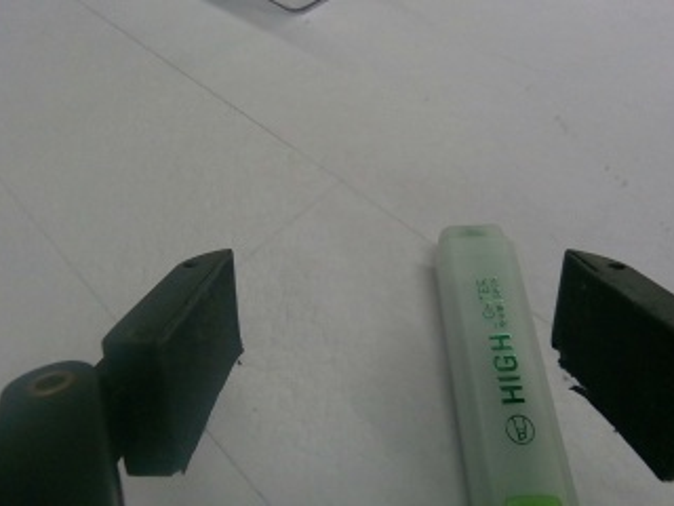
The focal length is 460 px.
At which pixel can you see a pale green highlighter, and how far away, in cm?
(502,365), 12.1 cm

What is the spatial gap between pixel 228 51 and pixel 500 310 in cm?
18.6

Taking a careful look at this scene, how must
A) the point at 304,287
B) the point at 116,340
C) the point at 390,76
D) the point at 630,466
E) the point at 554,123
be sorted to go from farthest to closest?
the point at 390,76, the point at 554,123, the point at 304,287, the point at 630,466, the point at 116,340

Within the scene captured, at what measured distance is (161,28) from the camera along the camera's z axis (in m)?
0.248

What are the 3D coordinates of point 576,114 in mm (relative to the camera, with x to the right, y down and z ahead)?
(104, -60, 194)

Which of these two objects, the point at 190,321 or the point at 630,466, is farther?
the point at 630,466

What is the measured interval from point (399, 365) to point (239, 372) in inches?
1.92

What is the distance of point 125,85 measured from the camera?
22.1cm

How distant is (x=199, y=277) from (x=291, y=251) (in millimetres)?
78

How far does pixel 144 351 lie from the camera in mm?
67

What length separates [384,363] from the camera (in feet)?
0.456

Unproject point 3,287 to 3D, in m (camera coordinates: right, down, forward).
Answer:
(-0.116, 0.012, 0.163)

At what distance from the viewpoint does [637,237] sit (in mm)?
158

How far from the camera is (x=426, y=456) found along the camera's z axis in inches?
4.88

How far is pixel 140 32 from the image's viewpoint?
0.246 m

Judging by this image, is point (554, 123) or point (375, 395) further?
point (554, 123)

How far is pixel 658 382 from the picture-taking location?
6.9 cm
